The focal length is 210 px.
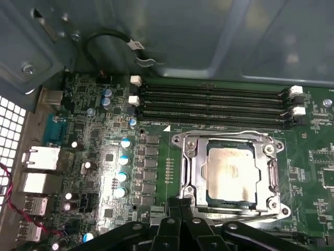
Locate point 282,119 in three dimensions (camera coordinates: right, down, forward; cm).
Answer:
(11.0, -0.8, 19.2)

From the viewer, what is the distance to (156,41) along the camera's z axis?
0.539 ft

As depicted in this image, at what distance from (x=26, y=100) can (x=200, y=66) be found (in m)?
0.148

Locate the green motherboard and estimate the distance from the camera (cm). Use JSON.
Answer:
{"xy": [104, 157], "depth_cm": 18.3}

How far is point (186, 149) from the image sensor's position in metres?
0.181

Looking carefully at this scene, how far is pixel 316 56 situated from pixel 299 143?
76 mm

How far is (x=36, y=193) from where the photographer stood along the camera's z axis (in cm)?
15.4

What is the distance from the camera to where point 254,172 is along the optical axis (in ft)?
0.572

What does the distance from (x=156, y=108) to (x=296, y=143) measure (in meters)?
0.133

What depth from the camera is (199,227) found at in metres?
0.105

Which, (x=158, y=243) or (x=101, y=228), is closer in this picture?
(x=158, y=243)

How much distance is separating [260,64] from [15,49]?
0.596 feet

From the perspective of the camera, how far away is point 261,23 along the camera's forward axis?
0.136 metres

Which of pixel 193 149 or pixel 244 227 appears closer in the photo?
pixel 244 227

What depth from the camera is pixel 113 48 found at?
17.0cm

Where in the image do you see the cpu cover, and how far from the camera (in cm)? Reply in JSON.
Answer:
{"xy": [192, 168], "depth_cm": 17.7}

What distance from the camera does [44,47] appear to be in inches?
5.16

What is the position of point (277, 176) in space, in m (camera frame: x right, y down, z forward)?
(0.095, 0.042, 0.176)
